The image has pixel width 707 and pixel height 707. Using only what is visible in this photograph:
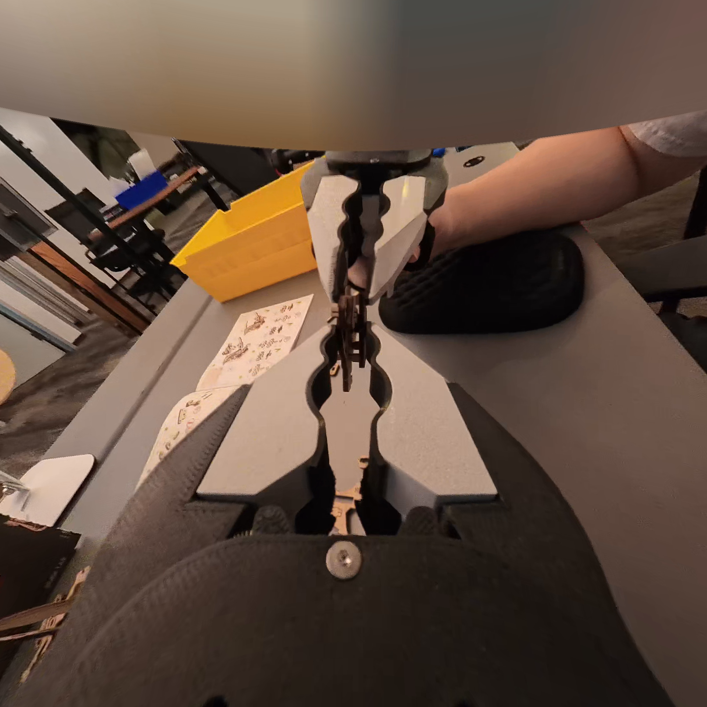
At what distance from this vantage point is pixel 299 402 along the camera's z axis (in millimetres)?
88

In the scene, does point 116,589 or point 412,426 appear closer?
point 116,589

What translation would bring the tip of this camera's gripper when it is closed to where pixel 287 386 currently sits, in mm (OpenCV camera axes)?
(-20, 25, -59)

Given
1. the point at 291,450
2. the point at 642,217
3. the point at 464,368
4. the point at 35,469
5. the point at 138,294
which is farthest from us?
the point at 138,294

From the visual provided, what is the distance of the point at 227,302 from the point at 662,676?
1.989 ft

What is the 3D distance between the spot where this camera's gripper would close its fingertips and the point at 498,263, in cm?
20.6

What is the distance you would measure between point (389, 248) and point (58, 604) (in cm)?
29.7

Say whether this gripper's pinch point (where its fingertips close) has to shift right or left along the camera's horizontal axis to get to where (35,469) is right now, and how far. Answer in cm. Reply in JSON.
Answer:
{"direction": "left", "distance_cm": 46.0}

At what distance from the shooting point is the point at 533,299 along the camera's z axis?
24.1 centimetres

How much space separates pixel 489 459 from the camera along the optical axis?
71mm

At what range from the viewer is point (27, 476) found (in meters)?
0.426

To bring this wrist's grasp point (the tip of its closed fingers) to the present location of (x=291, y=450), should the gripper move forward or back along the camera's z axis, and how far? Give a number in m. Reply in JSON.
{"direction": "back", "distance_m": 0.079}

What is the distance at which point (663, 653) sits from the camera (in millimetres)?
122

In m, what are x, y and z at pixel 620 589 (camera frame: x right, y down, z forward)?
(0.123, 0.109, 0.137)

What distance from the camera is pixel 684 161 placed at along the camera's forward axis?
0.812 feet

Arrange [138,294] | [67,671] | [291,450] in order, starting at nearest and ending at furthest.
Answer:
[67,671] → [291,450] → [138,294]

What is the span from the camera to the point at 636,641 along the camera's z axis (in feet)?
0.414

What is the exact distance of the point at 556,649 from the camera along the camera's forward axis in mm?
41

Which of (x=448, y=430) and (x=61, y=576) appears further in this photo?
(x=61, y=576)

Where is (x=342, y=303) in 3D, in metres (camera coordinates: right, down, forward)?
(-0.005, -0.021, 0.128)

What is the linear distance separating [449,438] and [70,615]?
0.079m

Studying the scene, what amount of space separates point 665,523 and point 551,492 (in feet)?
0.479

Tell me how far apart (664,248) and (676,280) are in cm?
5.9

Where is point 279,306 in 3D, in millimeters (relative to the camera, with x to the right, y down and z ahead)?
(-113, -72, 454)

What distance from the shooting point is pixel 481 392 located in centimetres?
22.9

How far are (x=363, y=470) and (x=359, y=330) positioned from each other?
12.9 centimetres

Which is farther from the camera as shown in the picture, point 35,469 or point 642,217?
point 642,217
